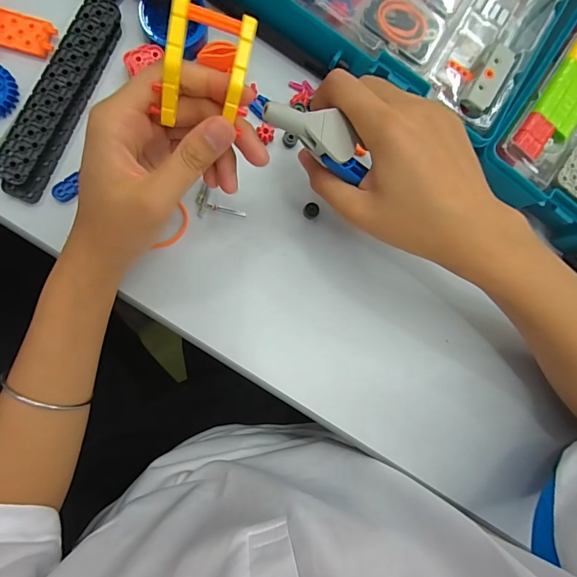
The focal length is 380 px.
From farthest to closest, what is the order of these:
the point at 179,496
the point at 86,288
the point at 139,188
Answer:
the point at 179,496 → the point at 86,288 → the point at 139,188

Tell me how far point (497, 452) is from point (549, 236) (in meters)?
0.193

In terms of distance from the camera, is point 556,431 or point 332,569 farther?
point 556,431

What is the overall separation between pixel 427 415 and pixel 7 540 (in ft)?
1.052

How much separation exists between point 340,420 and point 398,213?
6.73 inches

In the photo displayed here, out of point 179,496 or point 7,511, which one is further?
point 179,496

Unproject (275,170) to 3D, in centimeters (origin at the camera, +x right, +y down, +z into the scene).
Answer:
(-1.1, -9.4, 30.6)

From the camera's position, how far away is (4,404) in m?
0.261

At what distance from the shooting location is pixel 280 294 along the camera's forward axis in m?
0.309

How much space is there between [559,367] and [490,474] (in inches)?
4.50

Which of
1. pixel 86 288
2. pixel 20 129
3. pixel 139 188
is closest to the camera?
pixel 139 188

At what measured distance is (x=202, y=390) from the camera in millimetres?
535

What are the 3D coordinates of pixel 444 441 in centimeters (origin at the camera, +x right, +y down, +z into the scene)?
(13.2, 12.9, 32.5)

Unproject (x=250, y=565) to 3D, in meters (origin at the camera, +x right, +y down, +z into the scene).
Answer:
(-0.022, 0.163, 0.222)

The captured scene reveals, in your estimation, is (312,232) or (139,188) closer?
(139,188)

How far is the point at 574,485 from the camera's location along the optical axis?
0.881 feet

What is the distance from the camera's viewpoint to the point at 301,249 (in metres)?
0.310

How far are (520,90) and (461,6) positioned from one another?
8.0cm

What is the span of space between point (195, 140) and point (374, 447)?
0.855 feet

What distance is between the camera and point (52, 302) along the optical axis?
24.0cm

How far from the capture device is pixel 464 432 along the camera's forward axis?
330mm

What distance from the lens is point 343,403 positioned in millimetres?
309

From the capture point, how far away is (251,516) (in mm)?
264
